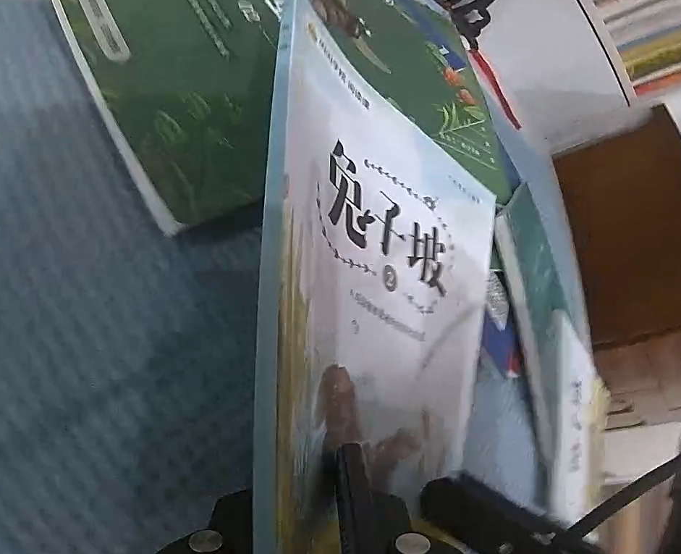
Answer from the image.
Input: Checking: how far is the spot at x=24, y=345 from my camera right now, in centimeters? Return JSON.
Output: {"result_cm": 9.2}
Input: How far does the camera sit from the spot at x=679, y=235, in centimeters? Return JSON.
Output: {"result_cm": 50.0}
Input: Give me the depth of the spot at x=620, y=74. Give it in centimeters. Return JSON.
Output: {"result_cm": 52.2}
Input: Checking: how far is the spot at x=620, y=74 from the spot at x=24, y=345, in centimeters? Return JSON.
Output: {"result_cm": 73.9}
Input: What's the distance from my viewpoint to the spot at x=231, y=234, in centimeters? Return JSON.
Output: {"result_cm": 15.4}
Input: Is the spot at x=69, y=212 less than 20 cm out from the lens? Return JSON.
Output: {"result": true}
